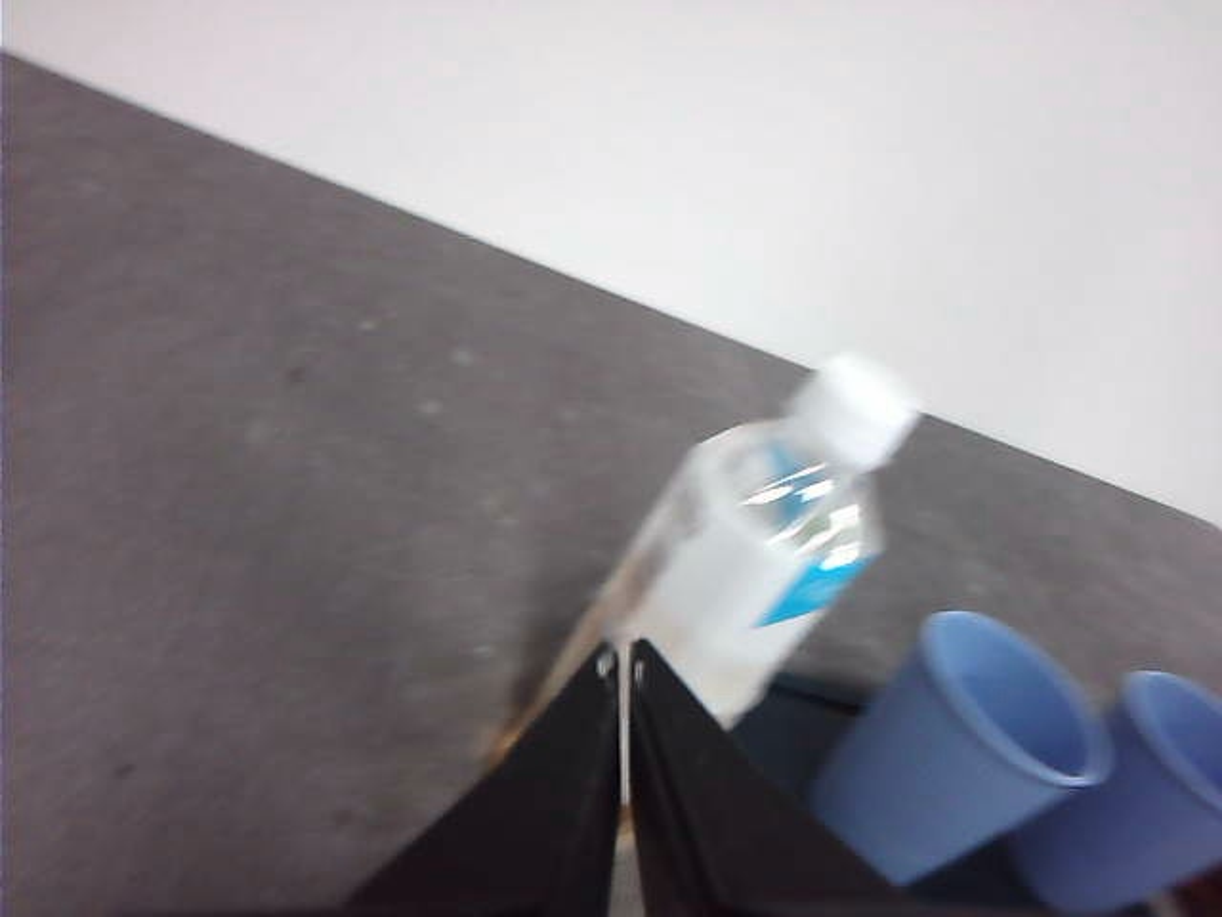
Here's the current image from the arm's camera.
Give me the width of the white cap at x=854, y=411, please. 3 centimeters
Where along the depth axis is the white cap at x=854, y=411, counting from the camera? 23 centimeters
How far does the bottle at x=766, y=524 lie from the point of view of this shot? 24 centimeters
